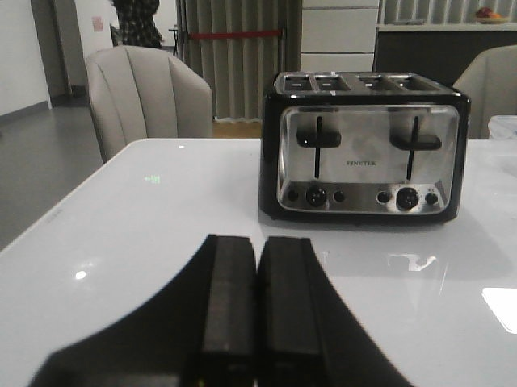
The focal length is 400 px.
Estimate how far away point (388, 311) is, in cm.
37.8
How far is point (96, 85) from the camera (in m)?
1.36
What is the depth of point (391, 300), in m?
0.39
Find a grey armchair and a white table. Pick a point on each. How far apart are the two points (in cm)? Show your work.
Grey armchair: pixel (144, 95), depth ~ 152.6 cm
White table: pixel (153, 218), depth ~ 56.4 cm
Gap in the image plane ~ 47.0 cm
Depth gap = 152.6 - 56.4 = 96.2 cm
Total distance = sqrt(gap in the image plane**2 + depth gap**2) = sqrt(47.0**2 + 96.2**2) = 107.1 cm
